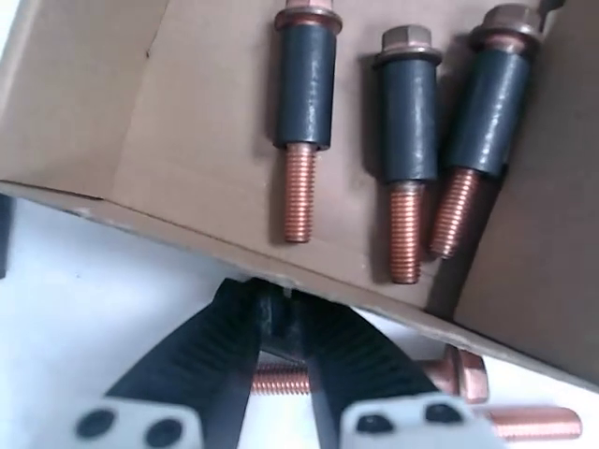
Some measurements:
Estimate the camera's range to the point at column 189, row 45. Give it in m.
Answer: 0.141 m
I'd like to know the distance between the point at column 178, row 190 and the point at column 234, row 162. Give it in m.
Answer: 0.021 m
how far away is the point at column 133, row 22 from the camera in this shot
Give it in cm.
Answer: 13.1 cm
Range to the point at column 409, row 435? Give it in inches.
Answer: 2.8 in
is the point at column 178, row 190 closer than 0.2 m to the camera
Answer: yes
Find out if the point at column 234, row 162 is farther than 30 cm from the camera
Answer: no
